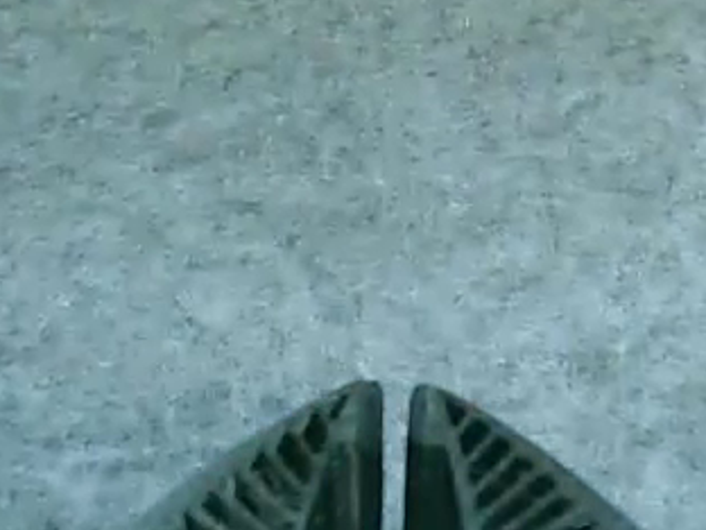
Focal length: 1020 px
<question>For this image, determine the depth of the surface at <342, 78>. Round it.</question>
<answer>approx. 26 cm</answer>
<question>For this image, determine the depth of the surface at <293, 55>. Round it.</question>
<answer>approx. 27 cm</answer>
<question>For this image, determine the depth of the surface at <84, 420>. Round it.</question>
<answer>approx. 22 cm</answer>
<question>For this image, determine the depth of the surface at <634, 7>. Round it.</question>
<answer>approx. 26 cm</answer>
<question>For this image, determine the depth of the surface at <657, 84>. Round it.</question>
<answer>approx. 24 cm</answer>
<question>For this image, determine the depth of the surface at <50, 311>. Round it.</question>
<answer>approx. 24 cm</answer>
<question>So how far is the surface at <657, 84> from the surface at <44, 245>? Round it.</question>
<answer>approx. 15 cm</answer>
